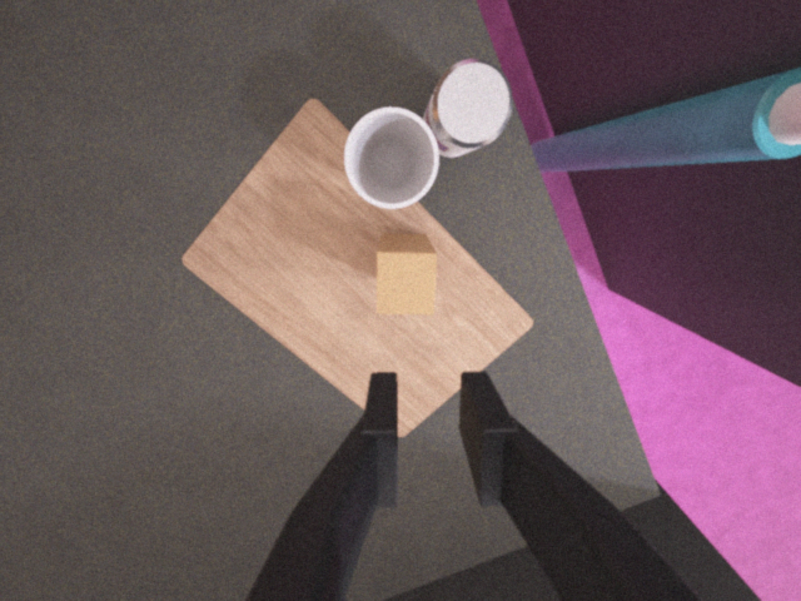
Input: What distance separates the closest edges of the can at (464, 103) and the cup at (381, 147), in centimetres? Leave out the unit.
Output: 0.5
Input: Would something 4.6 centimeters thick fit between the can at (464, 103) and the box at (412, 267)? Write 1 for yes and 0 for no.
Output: 1
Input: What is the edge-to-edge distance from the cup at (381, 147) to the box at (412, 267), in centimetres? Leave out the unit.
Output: 3.8
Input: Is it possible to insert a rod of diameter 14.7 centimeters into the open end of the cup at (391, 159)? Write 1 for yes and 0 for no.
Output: 0
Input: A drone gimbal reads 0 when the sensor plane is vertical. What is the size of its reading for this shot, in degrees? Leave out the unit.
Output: 72
